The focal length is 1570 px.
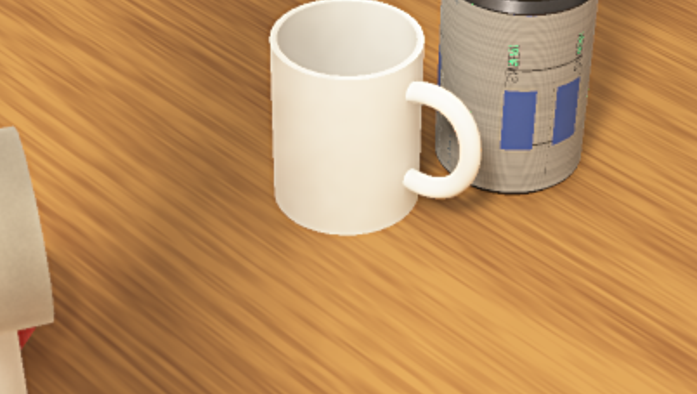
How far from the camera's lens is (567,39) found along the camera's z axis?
2.339ft

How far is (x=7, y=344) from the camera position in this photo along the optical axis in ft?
1.627

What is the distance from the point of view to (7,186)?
0.460m

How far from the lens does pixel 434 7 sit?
90.6cm

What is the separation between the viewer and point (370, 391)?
0.662 m

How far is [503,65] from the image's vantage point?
28.20 inches

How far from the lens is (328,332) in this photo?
2.264ft

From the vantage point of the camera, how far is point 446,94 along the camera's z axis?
700 mm

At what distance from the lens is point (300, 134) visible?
2.346ft
